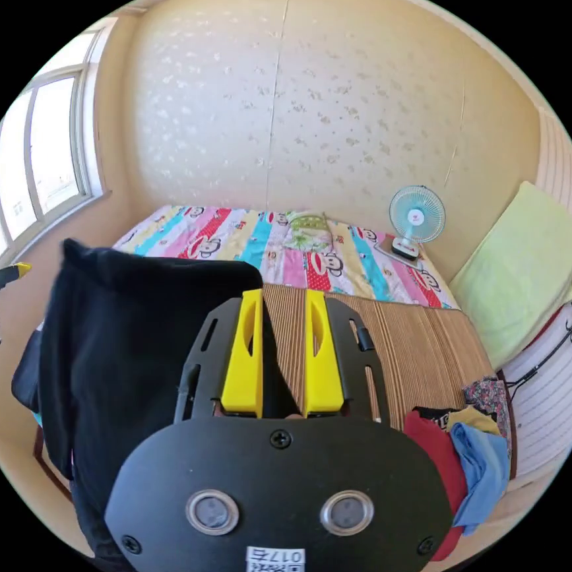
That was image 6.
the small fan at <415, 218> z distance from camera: 106.5 cm
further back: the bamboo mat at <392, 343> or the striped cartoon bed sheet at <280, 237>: the striped cartoon bed sheet
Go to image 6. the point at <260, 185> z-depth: 134.3 cm
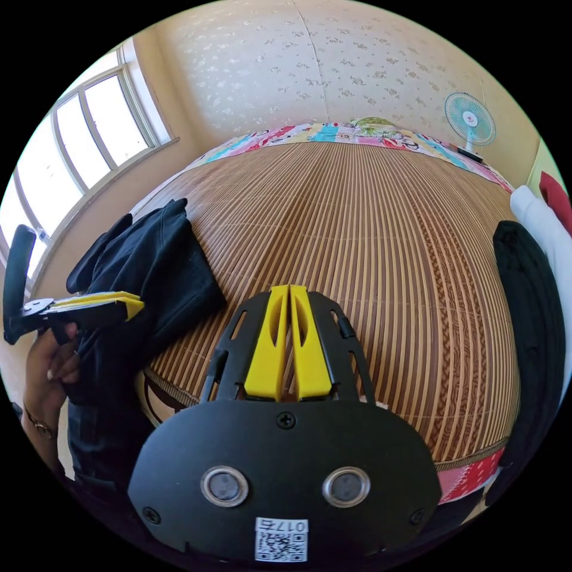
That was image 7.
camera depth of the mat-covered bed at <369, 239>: 19.7 cm
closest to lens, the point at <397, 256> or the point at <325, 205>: the point at <397, 256>
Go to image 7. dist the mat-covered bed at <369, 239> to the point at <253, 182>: 35.5 cm
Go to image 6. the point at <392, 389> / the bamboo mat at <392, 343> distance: 20.4 cm
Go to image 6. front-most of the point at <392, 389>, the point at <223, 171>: the point at <392, 389>
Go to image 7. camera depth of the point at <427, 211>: 21.0 cm
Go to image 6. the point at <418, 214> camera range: 104.0 cm
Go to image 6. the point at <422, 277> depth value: 107.8 cm
